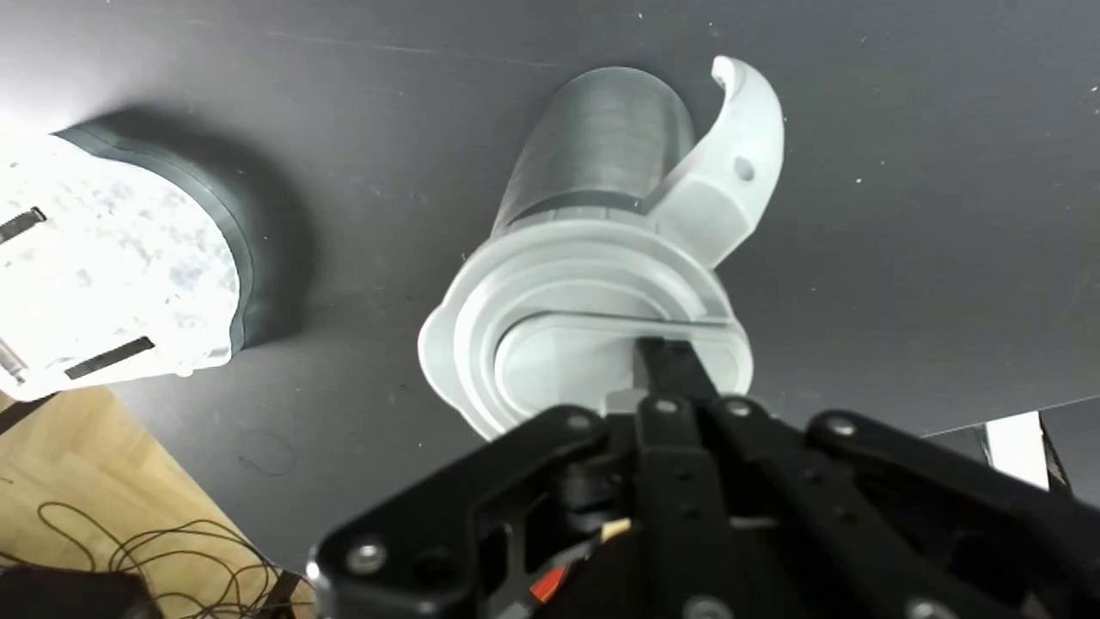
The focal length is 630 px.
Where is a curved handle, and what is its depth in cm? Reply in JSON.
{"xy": [705, 205], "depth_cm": 17.1}
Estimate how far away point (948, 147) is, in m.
0.359
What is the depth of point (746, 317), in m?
0.429
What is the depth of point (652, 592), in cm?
7.3
